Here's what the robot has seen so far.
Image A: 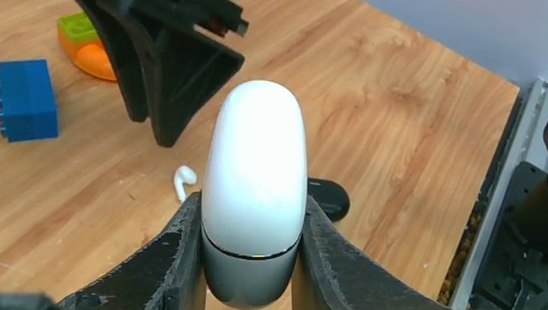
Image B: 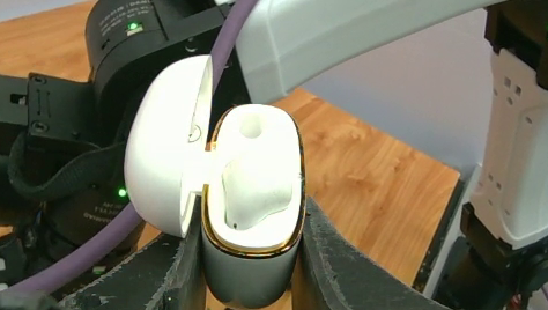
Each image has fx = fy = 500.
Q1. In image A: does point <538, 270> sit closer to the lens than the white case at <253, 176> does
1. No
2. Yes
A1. 1

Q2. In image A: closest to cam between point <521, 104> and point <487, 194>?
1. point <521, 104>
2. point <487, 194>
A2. 2

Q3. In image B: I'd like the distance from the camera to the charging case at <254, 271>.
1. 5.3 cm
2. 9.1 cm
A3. 2

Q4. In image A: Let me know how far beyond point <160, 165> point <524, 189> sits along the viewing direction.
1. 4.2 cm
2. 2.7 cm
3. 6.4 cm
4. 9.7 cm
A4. 4

